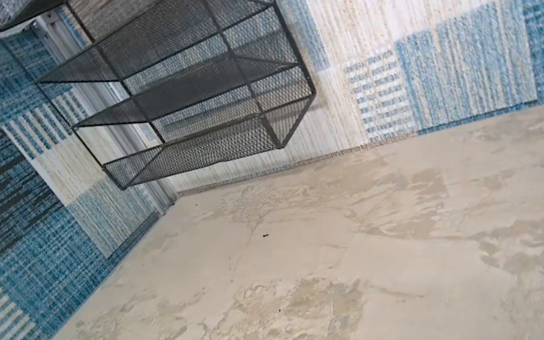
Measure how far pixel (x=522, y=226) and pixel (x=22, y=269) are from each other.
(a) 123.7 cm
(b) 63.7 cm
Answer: b
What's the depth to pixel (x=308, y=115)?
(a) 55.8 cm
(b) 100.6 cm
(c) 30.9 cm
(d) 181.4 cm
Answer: a
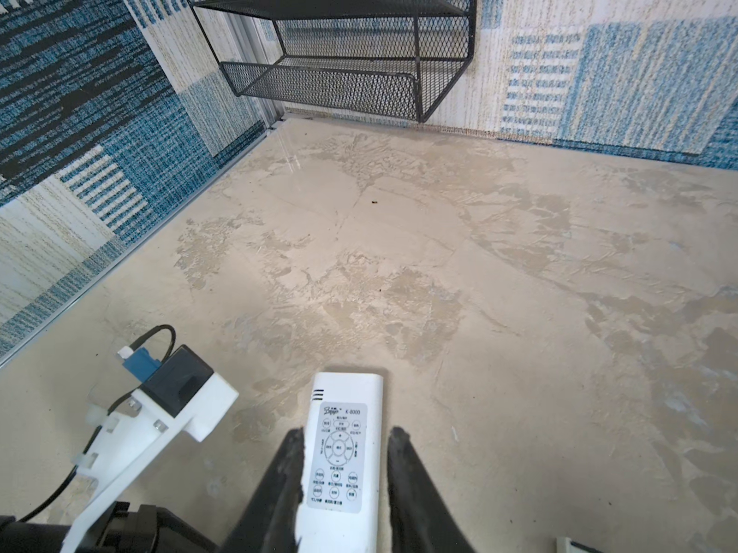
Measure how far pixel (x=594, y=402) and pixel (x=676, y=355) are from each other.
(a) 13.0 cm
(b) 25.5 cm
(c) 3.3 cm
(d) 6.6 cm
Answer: d
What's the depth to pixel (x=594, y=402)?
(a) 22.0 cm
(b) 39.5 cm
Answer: a
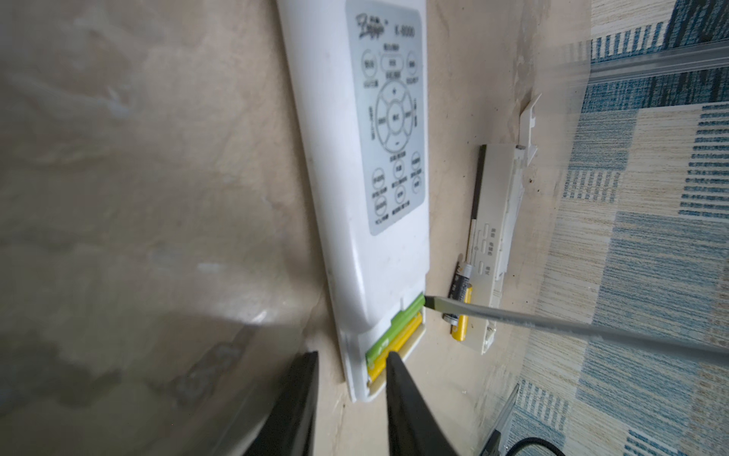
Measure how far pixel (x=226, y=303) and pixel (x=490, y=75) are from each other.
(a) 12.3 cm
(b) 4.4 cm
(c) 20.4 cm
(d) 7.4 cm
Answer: c
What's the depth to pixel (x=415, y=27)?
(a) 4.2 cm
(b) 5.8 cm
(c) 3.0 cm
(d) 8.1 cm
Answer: d
